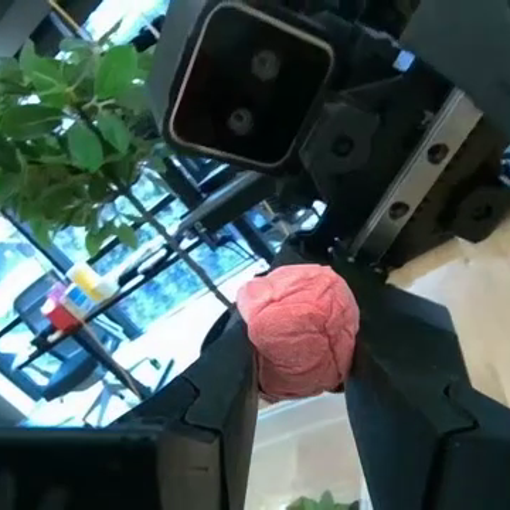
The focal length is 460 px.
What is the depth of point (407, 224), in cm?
16.0
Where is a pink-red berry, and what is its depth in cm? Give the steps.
Pixel: (298, 327)
Edge pixels: (287, 266), (319, 394)
Span in pixels = sqrt((319 - 287)**2 + (394 - 266)**2) = 132 px
Physical span ~ 3.1 cm
Distance = focal length * physical span / span in pixels = 460 * 3.1 / 132 = 10.8 cm
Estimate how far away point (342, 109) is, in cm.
14.7
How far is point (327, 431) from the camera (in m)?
0.34
